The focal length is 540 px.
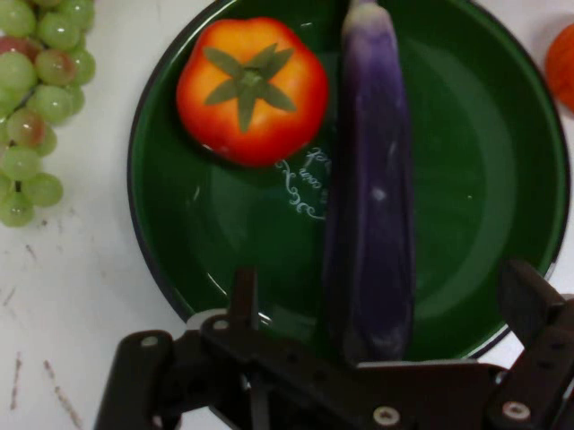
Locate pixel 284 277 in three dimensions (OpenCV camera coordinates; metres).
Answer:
(-0.002, 0.034, 0.294)

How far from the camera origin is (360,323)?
25.4 cm

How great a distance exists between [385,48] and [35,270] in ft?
0.705

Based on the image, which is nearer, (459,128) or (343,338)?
(343,338)

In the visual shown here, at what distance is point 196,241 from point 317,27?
5.22 inches

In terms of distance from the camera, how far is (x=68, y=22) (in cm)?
27.5

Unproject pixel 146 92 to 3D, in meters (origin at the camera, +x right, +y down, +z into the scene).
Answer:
(-0.071, -0.061, 0.273)

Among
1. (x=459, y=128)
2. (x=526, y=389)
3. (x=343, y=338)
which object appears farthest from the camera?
(x=459, y=128)

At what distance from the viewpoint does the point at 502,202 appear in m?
0.290

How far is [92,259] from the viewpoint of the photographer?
293 millimetres

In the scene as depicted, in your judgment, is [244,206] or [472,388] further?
[244,206]

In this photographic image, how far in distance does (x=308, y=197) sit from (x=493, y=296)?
10.9 centimetres

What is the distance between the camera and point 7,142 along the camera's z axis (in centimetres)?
28.0

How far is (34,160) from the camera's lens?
11.19 inches

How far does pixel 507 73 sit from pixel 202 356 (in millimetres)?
230

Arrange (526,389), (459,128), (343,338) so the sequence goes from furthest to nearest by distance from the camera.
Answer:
(459,128) → (343,338) → (526,389)

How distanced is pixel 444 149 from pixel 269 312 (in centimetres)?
13.0

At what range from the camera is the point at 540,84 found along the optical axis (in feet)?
0.910

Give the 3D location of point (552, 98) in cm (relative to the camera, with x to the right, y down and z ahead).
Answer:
(13.4, -5.9, 27.7)

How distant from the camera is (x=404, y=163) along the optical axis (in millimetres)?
263

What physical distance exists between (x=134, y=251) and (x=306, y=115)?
121mm

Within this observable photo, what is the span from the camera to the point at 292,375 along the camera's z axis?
10.7cm

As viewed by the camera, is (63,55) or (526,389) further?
(63,55)
